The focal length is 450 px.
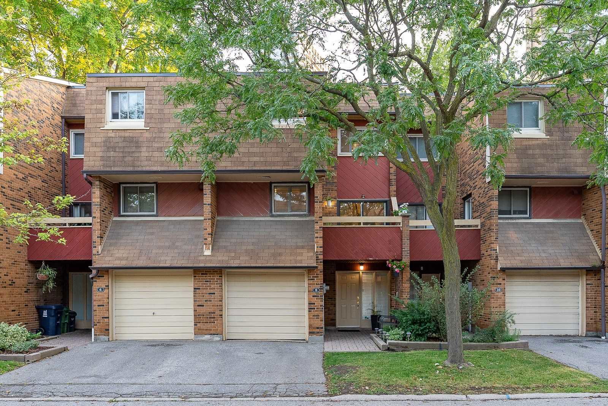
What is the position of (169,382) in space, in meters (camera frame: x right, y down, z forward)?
(-2.56, 3.42, 8.59)

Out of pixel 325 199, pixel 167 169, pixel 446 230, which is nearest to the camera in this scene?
pixel 446 230

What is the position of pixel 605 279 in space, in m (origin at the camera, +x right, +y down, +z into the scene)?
(8.92, 2.26, 13.30)

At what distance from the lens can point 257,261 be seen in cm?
1273

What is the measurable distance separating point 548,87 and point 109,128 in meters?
13.3

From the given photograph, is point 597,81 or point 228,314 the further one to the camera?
point 228,314

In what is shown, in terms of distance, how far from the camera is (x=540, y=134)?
13.6 metres

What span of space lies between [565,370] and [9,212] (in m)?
14.6

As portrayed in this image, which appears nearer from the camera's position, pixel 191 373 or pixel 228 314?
pixel 191 373

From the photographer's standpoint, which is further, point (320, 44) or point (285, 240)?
point (285, 240)

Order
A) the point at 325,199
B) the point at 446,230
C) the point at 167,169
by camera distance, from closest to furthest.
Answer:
1. the point at 446,230
2. the point at 167,169
3. the point at 325,199

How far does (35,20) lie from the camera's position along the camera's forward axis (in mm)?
19766

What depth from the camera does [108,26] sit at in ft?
61.9

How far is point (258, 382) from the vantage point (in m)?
8.49

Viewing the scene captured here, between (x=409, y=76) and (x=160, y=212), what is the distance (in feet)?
27.4

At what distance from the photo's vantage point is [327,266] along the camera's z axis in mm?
15812

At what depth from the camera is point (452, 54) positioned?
368 inches

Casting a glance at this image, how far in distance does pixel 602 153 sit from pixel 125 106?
12.3 meters

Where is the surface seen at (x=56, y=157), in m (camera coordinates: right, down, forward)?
(-8.41, -1.56, 15.31)

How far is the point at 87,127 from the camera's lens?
13.1m

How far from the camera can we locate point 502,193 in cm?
1462

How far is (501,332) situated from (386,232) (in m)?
4.15

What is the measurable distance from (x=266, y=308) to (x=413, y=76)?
24.7ft
